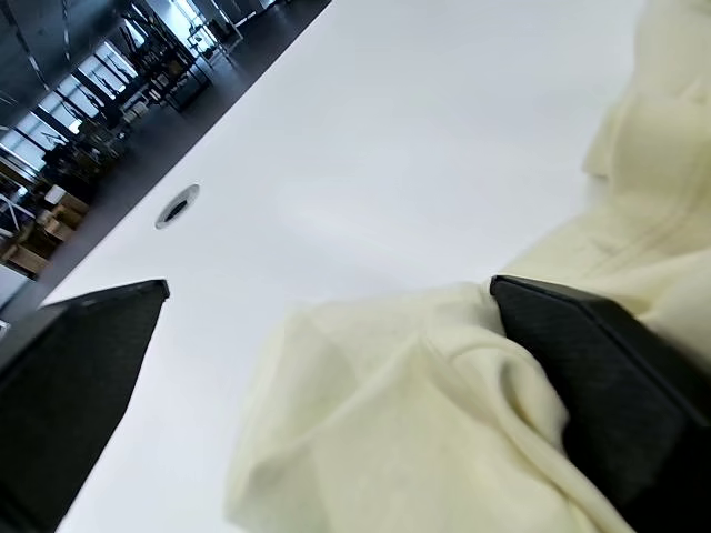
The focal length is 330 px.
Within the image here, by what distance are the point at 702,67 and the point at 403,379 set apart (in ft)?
0.43

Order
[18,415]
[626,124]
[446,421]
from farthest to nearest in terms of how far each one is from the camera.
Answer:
[626,124], [446,421], [18,415]

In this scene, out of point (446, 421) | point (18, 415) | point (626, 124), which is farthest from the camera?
point (626, 124)

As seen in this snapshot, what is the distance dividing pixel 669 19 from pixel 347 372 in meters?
0.17

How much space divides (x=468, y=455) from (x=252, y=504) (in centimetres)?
5.7

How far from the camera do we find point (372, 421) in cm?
8.2

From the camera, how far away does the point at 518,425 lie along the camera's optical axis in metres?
0.06

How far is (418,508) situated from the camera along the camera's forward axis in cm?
6.8

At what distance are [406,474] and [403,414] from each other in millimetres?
12

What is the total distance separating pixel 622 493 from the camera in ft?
0.18

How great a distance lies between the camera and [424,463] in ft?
0.24

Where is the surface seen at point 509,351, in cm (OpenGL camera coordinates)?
(3.4, -1.5, -7.3)

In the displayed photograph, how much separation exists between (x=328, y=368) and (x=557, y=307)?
0.06 metres

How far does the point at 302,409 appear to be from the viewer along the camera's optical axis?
95 millimetres

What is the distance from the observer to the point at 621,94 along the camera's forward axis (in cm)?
11.2

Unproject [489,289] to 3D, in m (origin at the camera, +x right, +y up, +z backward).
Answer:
(0.036, -0.002, -0.089)

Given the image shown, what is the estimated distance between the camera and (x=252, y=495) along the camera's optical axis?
87 mm

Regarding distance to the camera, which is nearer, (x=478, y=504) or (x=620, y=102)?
(x=478, y=504)

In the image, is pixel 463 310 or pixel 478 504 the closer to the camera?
pixel 478 504

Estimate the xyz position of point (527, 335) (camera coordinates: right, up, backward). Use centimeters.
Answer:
(3.8, -1.2, -7.3)

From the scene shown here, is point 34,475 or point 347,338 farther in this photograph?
point 347,338

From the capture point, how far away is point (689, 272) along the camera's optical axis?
0.220 ft
